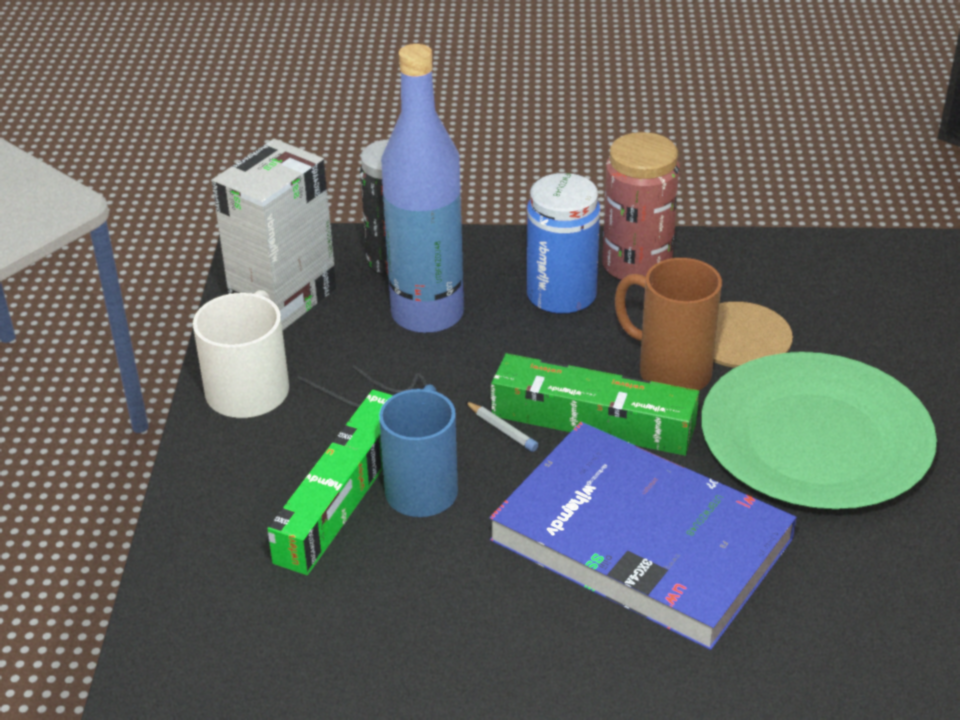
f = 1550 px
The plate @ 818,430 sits 1.46 m from the camera.
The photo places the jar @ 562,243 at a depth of 1.55 m.
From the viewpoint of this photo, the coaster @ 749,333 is 1.58 m away.
